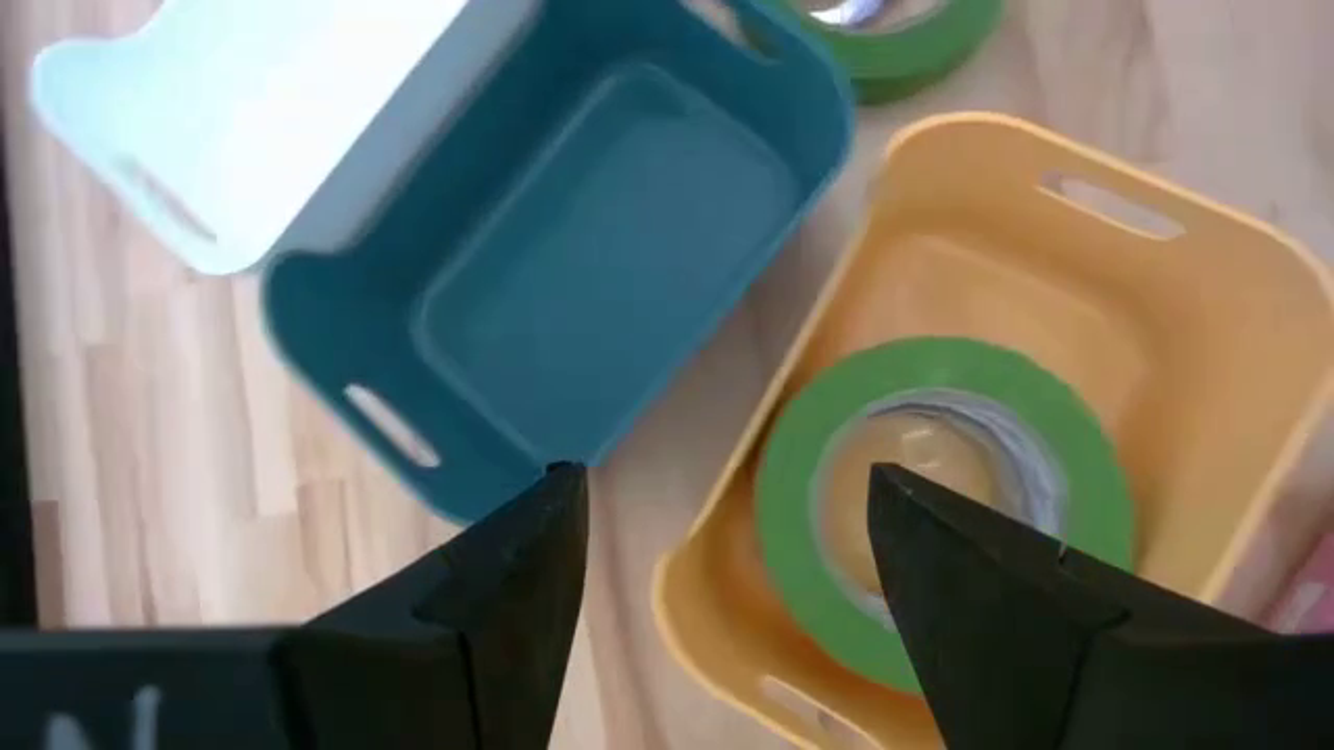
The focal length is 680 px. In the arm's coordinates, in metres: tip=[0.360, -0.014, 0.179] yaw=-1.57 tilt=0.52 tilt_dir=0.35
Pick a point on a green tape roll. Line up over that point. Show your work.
Green tape roll: pixel (966, 365)
Where the gripper would land: (775, 485)
Offset right in the image ≈ 0.065 m
Offset up in the image ≈ 0.040 m
Image right, in the arm's axes = (cos(yaw), sin(yaw)) = (cos(-1.57), sin(-1.57)) = (0.001, -1.000)
Image up, in the arm's axes = (-sin(yaw), cos(yaw)) = (1.000, 0.001)
Move = offset right × image right + offset up × image up = 0.065 × (0.001, -1.000) + 0.040 × (1.000, 0.001) = (0.040, -0.065) m
Target = tip + move = (0.360, -0.014) + (0.040, -0.065) = (0.400, -0.079) m
Length of the move = √(0.040² + (-0.065)²) = 0.076 m
Lined up already (within 0.02 m)? 0.076 ≥ 0.02, so no
